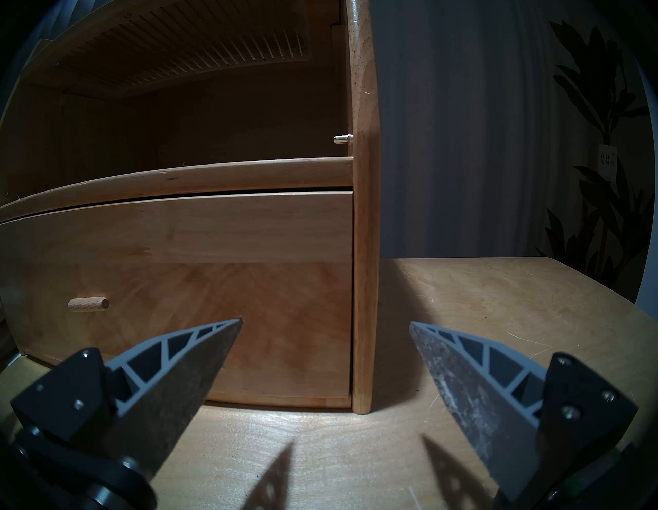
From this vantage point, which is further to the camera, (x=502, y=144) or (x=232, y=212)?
(x=502, y=144)

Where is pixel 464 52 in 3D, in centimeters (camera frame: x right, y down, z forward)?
(52.3, -75.7, 79.2)

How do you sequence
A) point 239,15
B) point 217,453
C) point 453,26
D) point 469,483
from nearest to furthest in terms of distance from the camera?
point 469,483, point 217,453, point 239,15, point 453,26

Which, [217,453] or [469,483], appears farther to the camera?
[217,453]

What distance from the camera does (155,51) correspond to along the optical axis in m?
0.242

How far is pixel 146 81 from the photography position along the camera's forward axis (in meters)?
0.300

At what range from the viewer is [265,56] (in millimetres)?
286

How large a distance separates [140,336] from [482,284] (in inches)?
16.96

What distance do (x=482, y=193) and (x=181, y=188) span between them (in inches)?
42.87

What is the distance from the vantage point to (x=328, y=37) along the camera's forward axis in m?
0.243

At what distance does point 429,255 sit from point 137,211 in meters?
1.038

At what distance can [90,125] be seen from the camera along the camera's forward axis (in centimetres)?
29.3

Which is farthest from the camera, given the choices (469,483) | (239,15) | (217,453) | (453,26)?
(453,26)

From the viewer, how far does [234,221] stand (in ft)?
0.426

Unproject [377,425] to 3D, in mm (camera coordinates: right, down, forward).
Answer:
(35, 118, 158)

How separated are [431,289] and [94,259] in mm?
385

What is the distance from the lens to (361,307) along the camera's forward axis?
14.1 centimetres

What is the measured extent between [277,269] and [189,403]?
0.254 ft

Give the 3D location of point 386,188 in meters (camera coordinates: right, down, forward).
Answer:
(0.237, -0.247, 0.948)

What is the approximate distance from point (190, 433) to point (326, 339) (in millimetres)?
117

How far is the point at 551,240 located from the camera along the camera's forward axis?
883 mm

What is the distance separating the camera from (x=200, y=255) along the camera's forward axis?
0.446 ft
